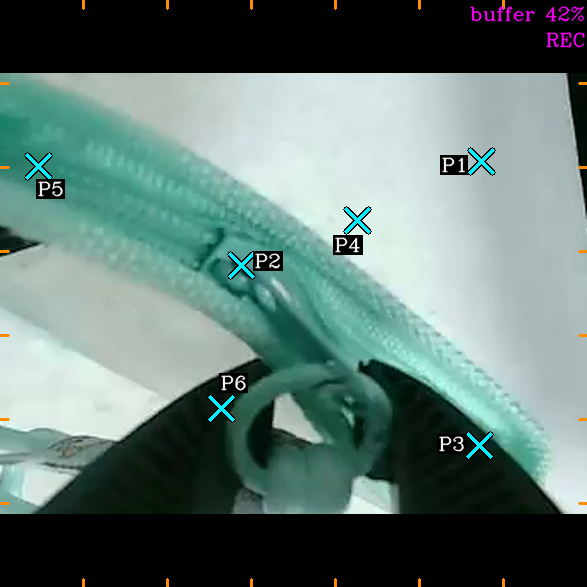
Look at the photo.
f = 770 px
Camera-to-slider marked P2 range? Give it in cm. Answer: 12.9 cm
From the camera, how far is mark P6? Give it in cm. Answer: 12.2 cm
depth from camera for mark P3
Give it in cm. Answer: 11.0 cm
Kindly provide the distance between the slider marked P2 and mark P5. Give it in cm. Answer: 3.5 cm
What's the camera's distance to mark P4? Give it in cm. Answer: 43.8 cm
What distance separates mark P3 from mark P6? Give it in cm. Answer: 4.0 cm
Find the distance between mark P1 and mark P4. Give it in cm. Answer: 10.6 cm
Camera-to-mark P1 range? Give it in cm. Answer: 48.7 cm
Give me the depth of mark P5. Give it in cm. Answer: 12.4 cm
